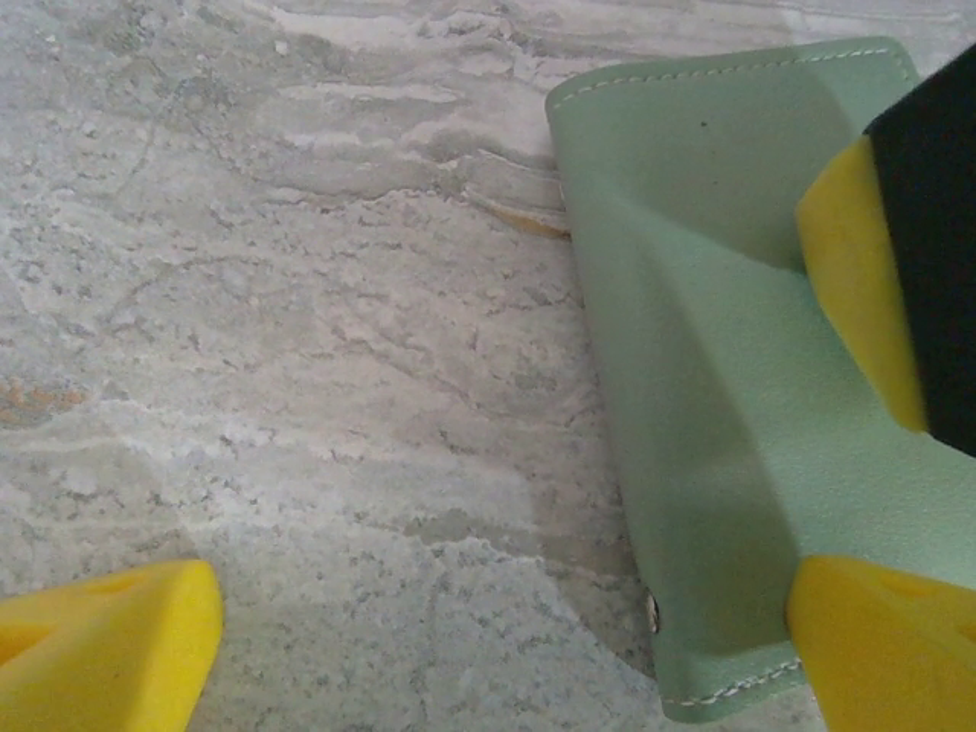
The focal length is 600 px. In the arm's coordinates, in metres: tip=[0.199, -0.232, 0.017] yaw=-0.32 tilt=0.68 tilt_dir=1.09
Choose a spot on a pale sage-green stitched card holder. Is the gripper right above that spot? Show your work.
Pale sage-green stitched card holder: pixel (764, 458)
Where the gripper would land: (498, 586)
Offset right in the image ≈ 0.042 m
Offset up in the image ≈ 0.020 m
Image right, in the arm's axes = (cos(yaw), sin(yaw)) = (cos(-0.32), sin(-0.32)) = (0.949, -0.315)
Image up, in the arm's axes = (-sin(yaw), cos(yaw)) = (0.315, 0.949)
Move = offset right × image right + offset up × image up = 0.042 × (0.949, -0.315) + 0.020 × (0.315, 0.949) = (0.046, 0.006) m
Goal = tip + move = (0.199, -0.232) + (0.046, 0.006) = (0.245, -0.226) m
Distance to move = √(0.046² + 0.006²) = 0.046 m
Lined up (within 0.02 m)? 0.046 ≥ 0.02, so no
